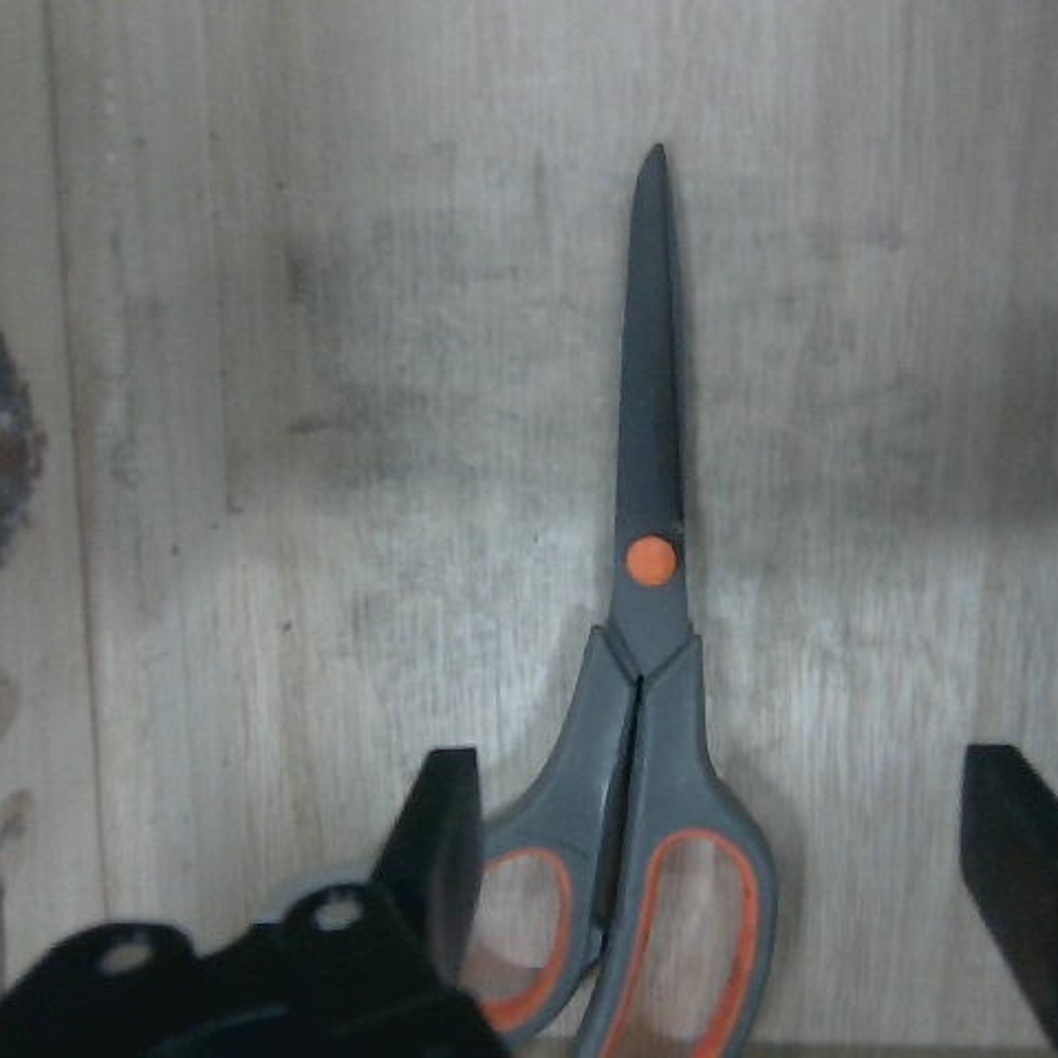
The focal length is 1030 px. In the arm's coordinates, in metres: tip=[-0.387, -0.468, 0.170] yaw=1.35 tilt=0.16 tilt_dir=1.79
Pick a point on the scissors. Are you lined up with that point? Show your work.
Scissors: at (629, 794)
Where the gripper would land: (677, 684)
Error right in the picture ≈ -0.010 m
Error up in the picture ≈ -0.025 m
Picture right, in the arm's axes = (cos(yaw), sin(yaw)) = (cos(1.35), sin(1.35)) = (0.219, 0.976)
Picture up, in the arm's axes = (-sin(yaw), cos(yaw)) = (-0.976, 0.219)
Move = error right * picture right + error up * picture up = -0.010 * (0.219, 0.976) + (-0.025) * (-0.976, 0.219) = (0.022, -0.015) m
Target = tip + move = (-0.387, -0.468) + (0.022, -0.015) = (-0.365, -0.483) m
Length of the move = sqrt(0.022^2 + (-0.015)^2) = 0.027 m
Lined up (within 0.02 m)? 0.027 >= 0.02, so no
